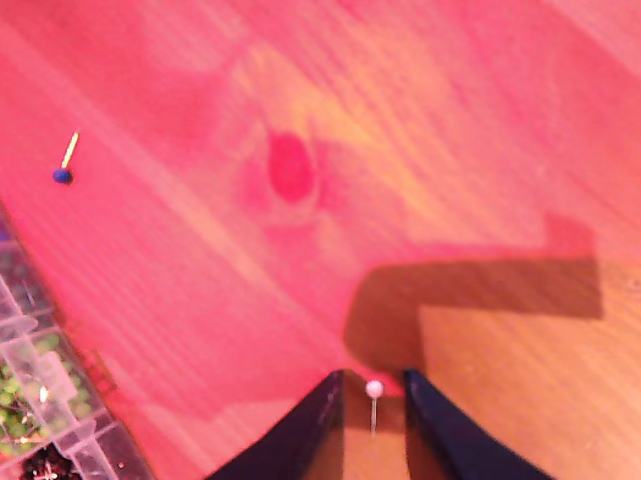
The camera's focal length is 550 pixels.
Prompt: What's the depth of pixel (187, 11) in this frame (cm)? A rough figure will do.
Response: roughly 14 cm

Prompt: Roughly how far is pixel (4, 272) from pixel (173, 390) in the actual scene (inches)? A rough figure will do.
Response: roughly 2 in

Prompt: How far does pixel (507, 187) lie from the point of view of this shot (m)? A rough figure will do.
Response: roughly 0.12 m

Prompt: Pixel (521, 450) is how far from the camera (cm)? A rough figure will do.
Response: roughly 13 cm

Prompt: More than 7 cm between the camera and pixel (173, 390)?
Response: yes

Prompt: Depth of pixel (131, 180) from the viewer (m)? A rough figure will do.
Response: roughly 0.14 m

